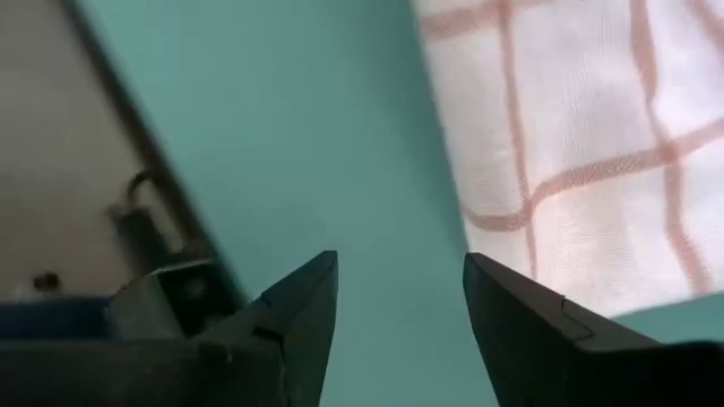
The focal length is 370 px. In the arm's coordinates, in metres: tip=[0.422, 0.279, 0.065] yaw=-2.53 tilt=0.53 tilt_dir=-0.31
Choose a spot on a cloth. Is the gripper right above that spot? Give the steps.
Cloth: pixel (579, 83)
Spot straight below the gripper: (433, 252)
Offset right in the picture: about 0.060 m
Offset up in the picture: about 0.070 m
Picture right, in the arm's axes = (cos(yaw), sin(yaw)) = (cos(-2.53), sin(-2.53)) = (-0.819, -0.574)
Picture up, in the arm's axes = (-sin(yaw), cos(yaw)) = (0.574, -0.819)
Move = offset right * picture right + offset up * picture up = 0.060 * (-0.819, -0.574) + 0.070 * (0.574, -0.819) = (-0.009, -0.092) m
Target = tip + move = (0.422, 0.279) + (-0.009, -0.092) = (0.413, 0.187) m
Length of the move = sqrt((-0.009)^2 + (-0.092)^2) = 0.092 m
Lined up (within 0.02 m)? 0.092 >= 0.02, so no
